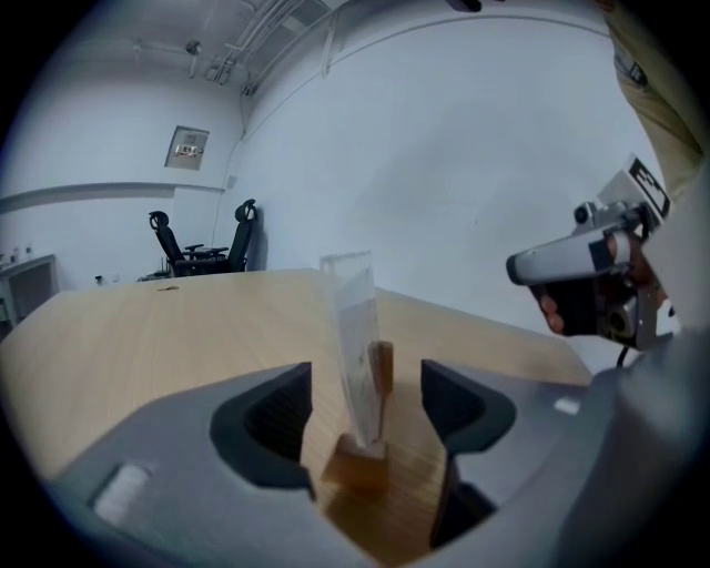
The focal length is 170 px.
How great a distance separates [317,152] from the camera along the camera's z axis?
28.46 inches

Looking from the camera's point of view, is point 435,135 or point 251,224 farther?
point 251,224

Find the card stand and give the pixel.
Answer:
(353, 332)

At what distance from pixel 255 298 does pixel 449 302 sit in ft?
1.70

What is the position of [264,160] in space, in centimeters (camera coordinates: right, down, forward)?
(-80.1, -101.0, 108.3)

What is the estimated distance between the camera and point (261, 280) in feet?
1.61

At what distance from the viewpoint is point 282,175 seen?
0.93m

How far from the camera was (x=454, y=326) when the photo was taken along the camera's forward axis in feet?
1.12

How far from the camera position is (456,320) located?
0.38 meters

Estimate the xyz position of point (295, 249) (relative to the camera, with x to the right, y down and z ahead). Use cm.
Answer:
(-36.6, -18.6, 88.1)

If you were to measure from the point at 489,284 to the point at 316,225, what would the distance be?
73.2 centimetres

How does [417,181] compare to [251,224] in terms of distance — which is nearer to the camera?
[417,181]

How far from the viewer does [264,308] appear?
1.014ft

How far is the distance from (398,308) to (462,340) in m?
0.17

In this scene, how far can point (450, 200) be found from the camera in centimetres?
42.8

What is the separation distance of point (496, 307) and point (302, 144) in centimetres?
121.5

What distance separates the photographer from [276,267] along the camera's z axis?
1.02 metres
